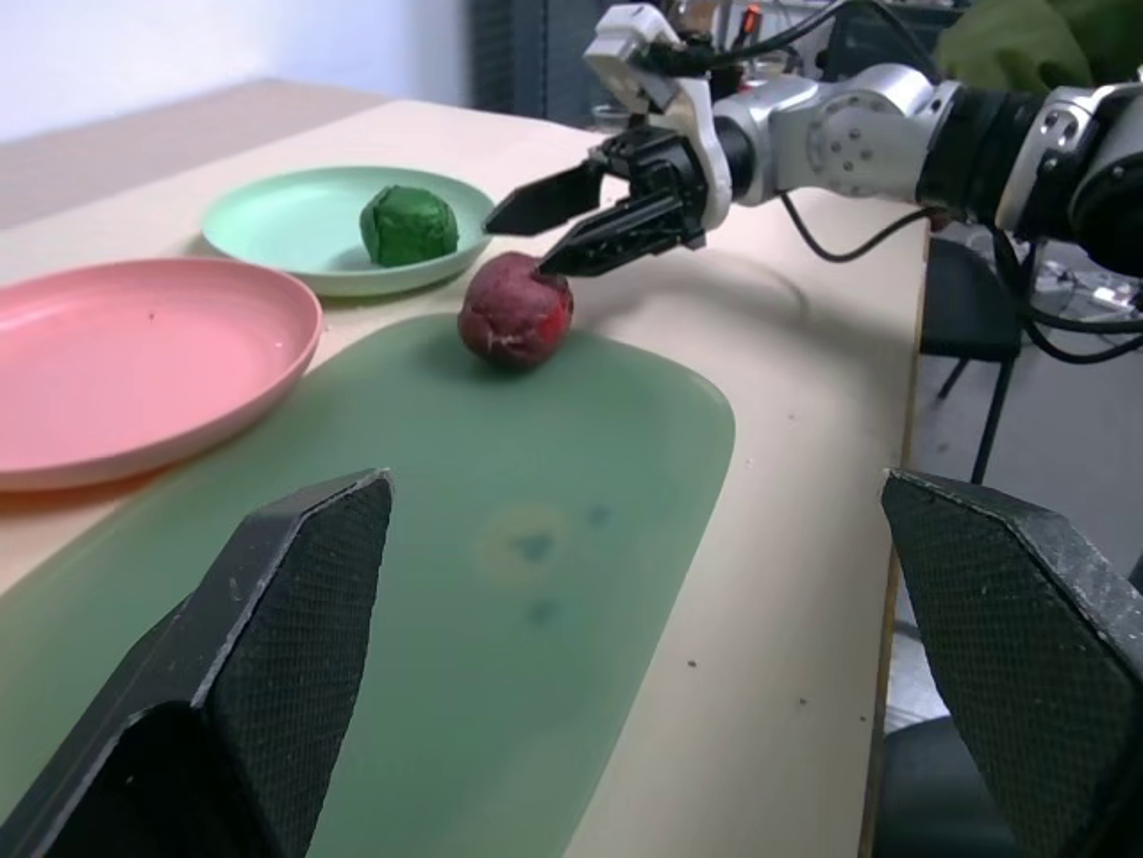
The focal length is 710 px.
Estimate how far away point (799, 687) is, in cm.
23.1
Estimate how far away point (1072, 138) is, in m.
0.316
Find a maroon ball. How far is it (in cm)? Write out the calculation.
Position in the image: (513, 320)
Edge pixels: (468, 287), (564, 335)
Size in the image = sqrt((564 - 468)^2 + (335 - 287)^2) = 107 px
True size: about 5.2 cm
Distance = focal length * true size / size in the image = 710 * 5.2 / 107 = 34.5 cm
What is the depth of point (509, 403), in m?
0.344
